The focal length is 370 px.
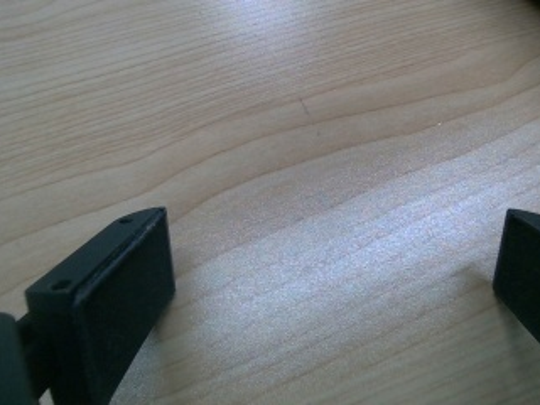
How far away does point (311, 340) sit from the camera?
3.61 inches

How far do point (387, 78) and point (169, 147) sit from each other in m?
0.081

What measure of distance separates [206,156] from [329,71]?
5.6 centimetres

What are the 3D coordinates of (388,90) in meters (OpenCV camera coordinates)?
(0.043, -0.040, 0.129)

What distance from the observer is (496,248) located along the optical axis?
9.9 centimetres

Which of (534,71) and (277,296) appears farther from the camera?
(534,71)

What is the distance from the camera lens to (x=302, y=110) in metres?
0.127

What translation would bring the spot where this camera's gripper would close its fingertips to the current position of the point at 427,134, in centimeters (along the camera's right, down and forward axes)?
(3.3, -3.0, 0.6)

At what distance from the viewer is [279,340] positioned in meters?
0.092

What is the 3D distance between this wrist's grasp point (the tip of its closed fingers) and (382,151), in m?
0.030

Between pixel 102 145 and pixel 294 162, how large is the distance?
2.53 inches

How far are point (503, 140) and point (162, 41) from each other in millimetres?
132

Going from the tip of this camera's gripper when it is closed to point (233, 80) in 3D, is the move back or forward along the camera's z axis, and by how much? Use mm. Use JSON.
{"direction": "forward", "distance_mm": 24}

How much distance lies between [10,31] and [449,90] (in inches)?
6.91

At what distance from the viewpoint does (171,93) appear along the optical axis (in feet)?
0.444

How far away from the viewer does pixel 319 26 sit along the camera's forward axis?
0.484 ft

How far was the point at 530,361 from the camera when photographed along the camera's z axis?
0.084m

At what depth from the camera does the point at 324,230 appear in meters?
0.105

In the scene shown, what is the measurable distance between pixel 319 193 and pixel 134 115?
0.071 m

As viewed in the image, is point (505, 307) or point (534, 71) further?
point (534, 71)

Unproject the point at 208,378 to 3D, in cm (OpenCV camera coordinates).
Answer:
(-1.5, 4.3, 9.0)

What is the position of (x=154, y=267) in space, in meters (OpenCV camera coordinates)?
(-0.025, 0.014, 0.082)

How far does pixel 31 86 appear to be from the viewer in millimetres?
142

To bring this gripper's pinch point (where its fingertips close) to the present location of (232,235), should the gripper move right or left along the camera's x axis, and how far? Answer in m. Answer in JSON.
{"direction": "left", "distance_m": 0.030}

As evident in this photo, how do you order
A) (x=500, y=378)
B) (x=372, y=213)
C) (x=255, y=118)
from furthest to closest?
(x=255, y=118) > (x=372, y=213) > (x=500, y=378)

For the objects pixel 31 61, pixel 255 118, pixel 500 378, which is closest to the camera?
pixel 500 378

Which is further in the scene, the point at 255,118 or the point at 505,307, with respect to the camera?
the point at 255,118
